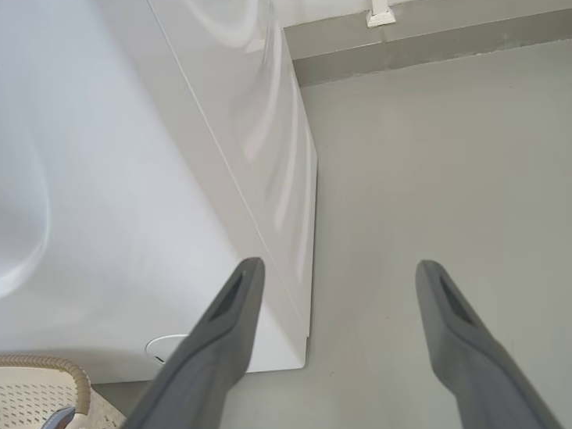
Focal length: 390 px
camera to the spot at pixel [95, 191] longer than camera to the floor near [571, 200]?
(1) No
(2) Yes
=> 1
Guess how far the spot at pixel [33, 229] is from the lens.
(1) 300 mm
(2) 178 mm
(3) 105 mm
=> 1
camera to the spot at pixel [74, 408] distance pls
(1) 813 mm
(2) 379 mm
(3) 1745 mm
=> 2
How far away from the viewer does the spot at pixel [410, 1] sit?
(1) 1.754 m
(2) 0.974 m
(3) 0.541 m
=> 2
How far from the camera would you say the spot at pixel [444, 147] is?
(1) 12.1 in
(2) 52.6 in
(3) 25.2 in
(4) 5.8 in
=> 3
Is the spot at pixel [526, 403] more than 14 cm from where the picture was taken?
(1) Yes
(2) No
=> 2
